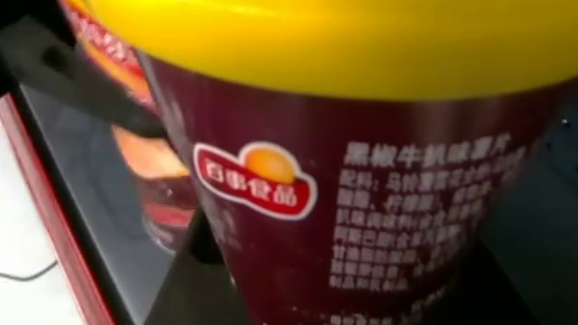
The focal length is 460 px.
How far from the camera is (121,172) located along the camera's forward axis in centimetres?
30.1

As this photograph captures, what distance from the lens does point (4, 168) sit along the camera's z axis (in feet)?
4.545

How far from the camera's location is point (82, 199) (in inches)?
12.14

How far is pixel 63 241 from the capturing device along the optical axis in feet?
1.009

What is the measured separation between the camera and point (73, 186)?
1.030 ft
